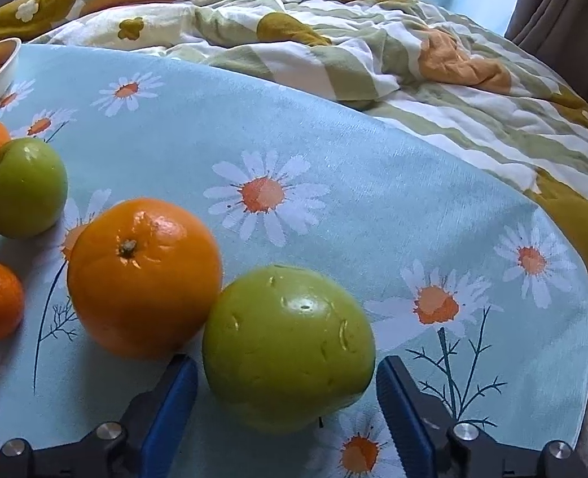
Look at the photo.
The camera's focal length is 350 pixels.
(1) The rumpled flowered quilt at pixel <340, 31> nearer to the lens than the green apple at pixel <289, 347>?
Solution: No
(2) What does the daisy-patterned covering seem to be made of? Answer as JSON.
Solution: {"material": "fabric"}
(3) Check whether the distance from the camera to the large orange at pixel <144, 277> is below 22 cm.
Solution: Yes
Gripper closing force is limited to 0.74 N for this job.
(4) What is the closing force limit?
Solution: The closing force limit is 0.74 N.
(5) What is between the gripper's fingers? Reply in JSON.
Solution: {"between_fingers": "round green fruit"}
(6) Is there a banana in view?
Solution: No, no banana.
